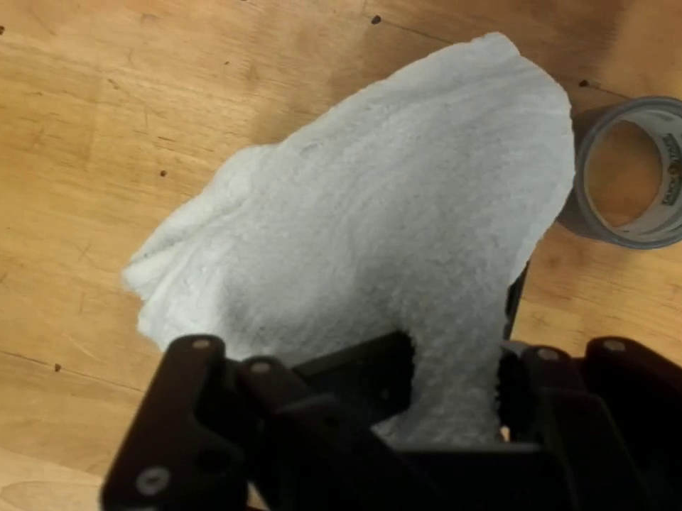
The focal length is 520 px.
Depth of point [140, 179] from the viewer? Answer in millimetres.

362

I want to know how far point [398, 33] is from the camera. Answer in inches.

13.9

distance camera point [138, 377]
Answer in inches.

15.2

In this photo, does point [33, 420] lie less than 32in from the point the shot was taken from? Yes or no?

yes

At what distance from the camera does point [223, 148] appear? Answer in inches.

14.2

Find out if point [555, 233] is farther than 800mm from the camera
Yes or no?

no

